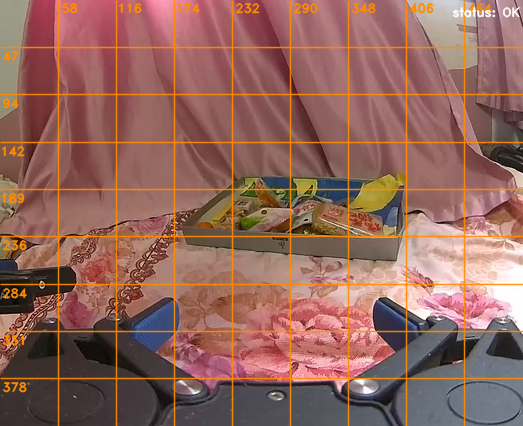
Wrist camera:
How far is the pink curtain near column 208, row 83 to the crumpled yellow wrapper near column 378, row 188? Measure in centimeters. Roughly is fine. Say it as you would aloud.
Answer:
Forty-three centimetres
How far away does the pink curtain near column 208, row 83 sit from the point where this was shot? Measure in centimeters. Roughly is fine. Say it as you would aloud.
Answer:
Sixty-two centimetres
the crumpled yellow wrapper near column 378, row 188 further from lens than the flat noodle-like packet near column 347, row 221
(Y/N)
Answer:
Y
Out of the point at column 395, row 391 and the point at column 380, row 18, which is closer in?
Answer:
The point at column 395, row 391
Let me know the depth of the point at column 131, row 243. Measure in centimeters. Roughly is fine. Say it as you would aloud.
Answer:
Fifty-two centimetres
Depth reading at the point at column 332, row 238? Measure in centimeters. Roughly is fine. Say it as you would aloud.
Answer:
Thirty-nine centimetres
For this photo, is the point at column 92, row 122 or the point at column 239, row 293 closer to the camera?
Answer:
The point at column 239, row 293
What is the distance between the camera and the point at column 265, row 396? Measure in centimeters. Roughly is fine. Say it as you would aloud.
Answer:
Five centimetres
